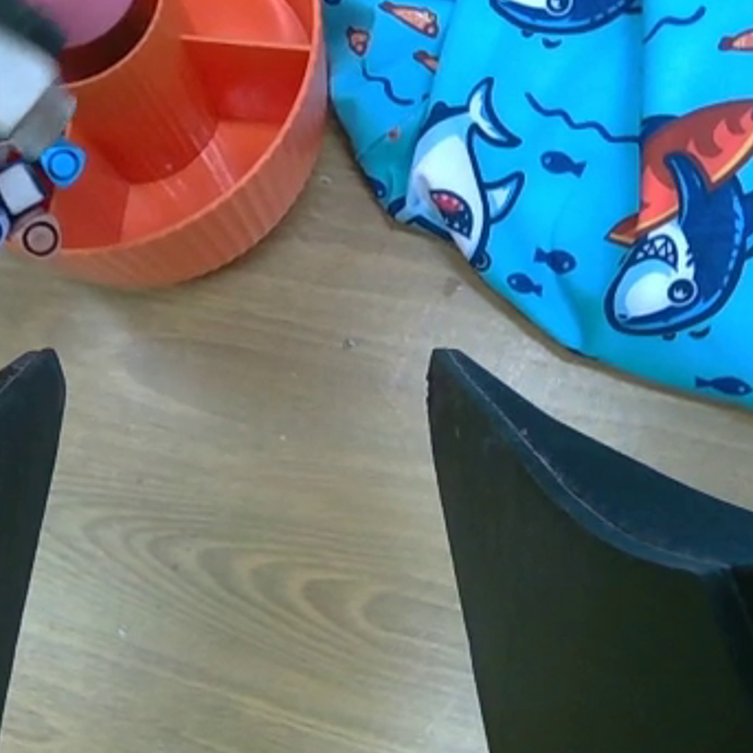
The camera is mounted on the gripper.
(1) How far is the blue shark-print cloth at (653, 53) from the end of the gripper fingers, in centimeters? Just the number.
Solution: 22.0
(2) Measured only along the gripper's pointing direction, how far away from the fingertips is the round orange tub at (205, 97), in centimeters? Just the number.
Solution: 16.2
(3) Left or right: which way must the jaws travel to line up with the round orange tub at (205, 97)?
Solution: left
